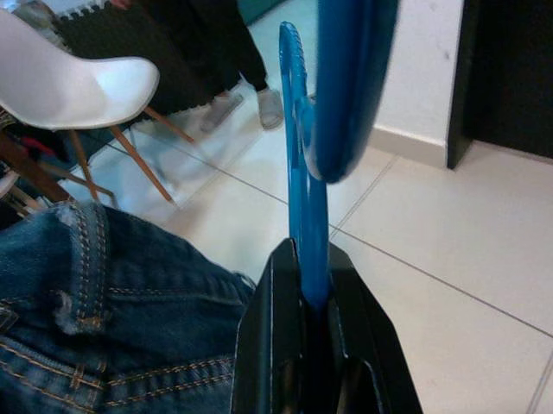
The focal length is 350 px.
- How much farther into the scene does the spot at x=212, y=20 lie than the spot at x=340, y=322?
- Just about 1.078 m.
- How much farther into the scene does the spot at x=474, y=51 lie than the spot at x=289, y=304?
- Just about 0.704 m.
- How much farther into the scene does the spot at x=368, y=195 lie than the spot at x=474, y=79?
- Just about 0.164 m.
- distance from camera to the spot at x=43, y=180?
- Somewhere near 0.903 m.
